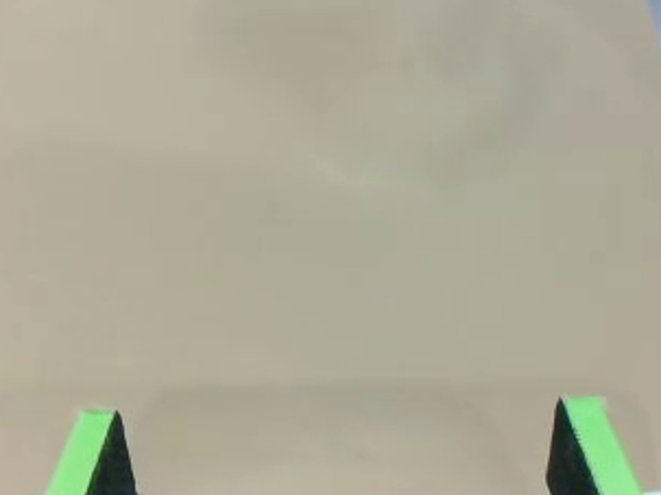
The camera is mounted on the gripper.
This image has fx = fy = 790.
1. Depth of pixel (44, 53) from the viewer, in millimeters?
627 mm
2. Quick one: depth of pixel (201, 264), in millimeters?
547 mm
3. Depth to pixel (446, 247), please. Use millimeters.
547 mm
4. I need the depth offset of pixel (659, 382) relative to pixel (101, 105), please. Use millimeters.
-101 mm
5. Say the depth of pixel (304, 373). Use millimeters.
514 mm
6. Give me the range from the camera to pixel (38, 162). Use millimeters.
584 mm
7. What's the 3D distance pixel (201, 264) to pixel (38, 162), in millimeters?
161 mm
